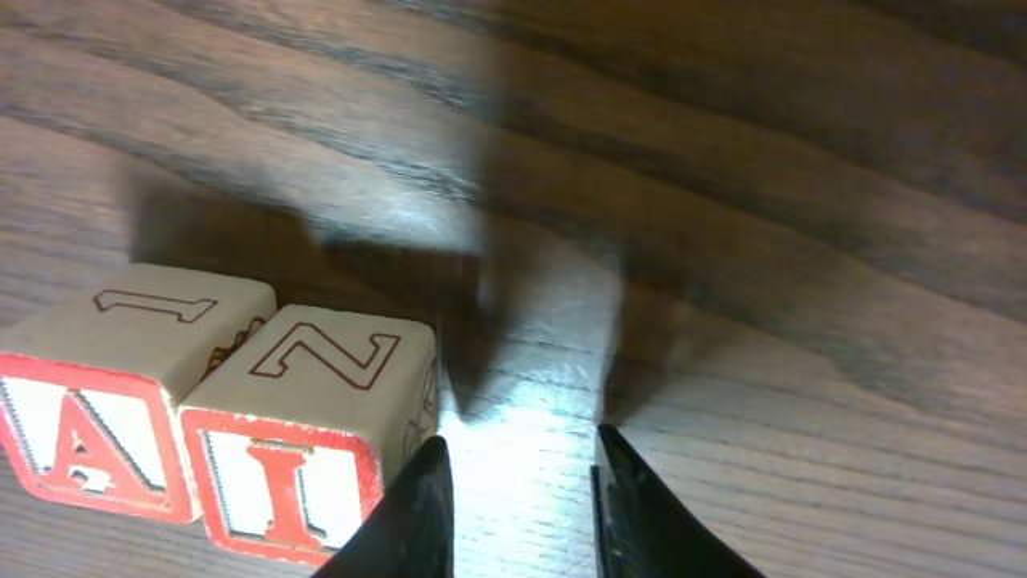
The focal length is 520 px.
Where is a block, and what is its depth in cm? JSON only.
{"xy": [108, 358], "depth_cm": 7.2}
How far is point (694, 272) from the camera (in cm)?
8.5
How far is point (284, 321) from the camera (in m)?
0.091
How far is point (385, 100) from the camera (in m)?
0.079
